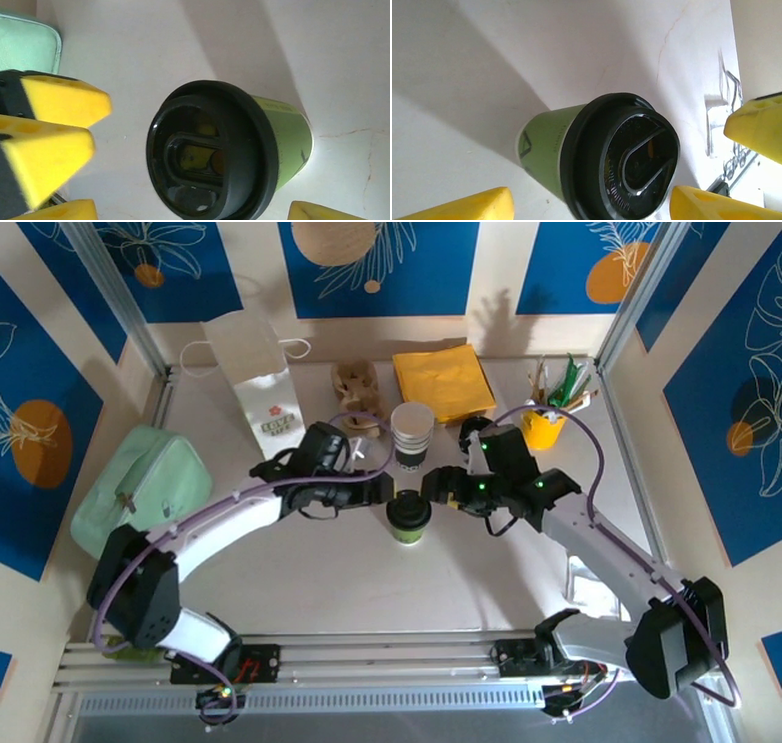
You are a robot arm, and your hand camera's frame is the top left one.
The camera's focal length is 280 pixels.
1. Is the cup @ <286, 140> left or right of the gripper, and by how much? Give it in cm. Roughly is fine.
Looks like 6 cm right.
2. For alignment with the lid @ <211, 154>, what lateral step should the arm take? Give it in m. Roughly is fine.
Close to 0.01 m right.
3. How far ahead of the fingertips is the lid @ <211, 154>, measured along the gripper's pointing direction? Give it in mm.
About 52 mm, forward only.
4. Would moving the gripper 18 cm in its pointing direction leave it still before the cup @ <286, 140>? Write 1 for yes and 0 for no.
0
